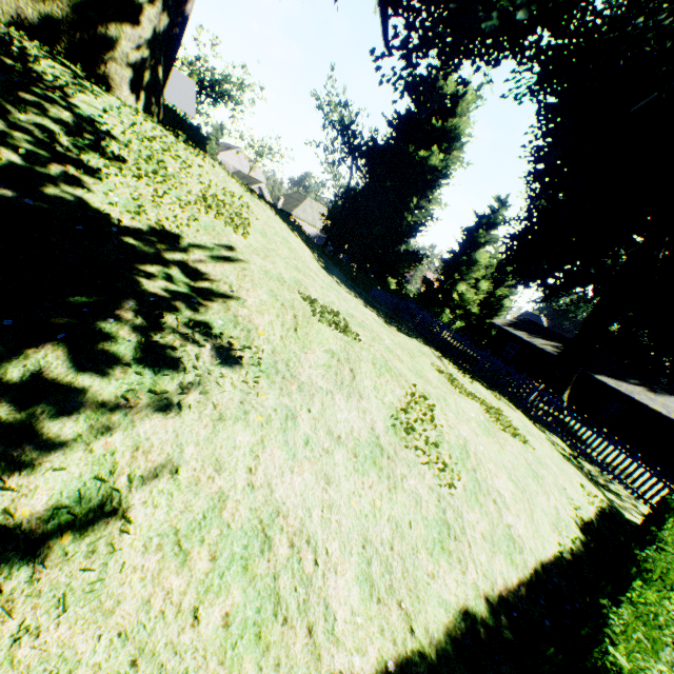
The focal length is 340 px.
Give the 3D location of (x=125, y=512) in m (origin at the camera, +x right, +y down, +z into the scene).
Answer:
(-1.83, 1.52, 2.91)

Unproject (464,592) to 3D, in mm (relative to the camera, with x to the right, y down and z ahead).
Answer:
(1657, 3307, 4363)

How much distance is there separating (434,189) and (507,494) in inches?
1381

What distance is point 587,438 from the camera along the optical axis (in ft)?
41.0

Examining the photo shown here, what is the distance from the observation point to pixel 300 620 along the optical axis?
10.4 ft

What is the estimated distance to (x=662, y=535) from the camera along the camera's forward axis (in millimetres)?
5820

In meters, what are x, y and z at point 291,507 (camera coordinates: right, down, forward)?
(-0.51, 1.89, 3.75)

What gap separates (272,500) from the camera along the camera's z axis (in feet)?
12.1

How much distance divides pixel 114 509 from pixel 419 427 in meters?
4.41

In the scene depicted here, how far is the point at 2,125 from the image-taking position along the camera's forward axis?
562 cm

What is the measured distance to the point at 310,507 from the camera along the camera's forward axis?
388 centimetres

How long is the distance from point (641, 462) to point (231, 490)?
14.1 m

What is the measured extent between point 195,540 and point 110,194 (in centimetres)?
600

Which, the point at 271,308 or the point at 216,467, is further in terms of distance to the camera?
the point at 271,308

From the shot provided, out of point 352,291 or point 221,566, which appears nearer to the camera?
point 221,566

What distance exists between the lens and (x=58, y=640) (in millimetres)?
2242

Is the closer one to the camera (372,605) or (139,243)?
(372,605)

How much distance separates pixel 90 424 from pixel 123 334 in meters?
1.21

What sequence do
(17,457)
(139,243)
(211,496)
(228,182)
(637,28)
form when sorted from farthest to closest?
(637,28), (228,182), (139,243), (211,496), (17,457)

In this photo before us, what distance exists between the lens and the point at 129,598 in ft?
8.46

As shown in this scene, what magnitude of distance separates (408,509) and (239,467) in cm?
252

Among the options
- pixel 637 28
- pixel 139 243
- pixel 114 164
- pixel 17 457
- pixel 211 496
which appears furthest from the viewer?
pixel 637 28

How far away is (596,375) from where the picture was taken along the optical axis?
2827cm
